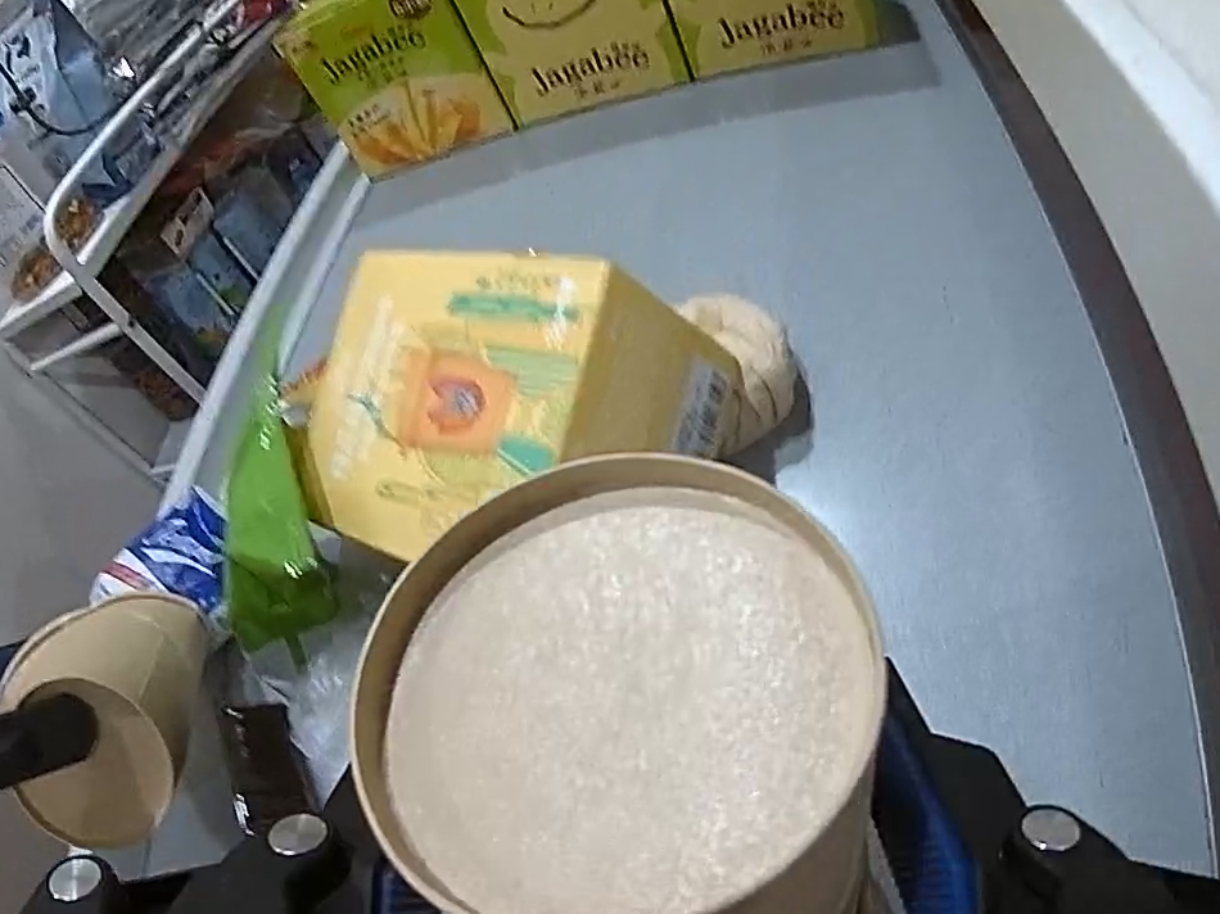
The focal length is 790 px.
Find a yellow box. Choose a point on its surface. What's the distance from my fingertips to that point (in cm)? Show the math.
Where the fingertips would meet: pixel (683, 710), depth ≈ 12.9 cm
Yellow box: pixel (474, 371), depth ≈ 17.4 cm
Forward = object depth - fingertip depth = 17.4 - 12.9 = 4.5 cm
Right of the fingertips ≈ -4.7 cm
Down from the fingertips ≈ -6.4 cm
Total distance = √(forward² + right² + down²) = √(4.5² + (-4.7)² + (-6.4)²) = 9.1 cm
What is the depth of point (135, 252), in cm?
65.9
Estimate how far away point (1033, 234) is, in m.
0.262
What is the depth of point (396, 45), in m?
0.357
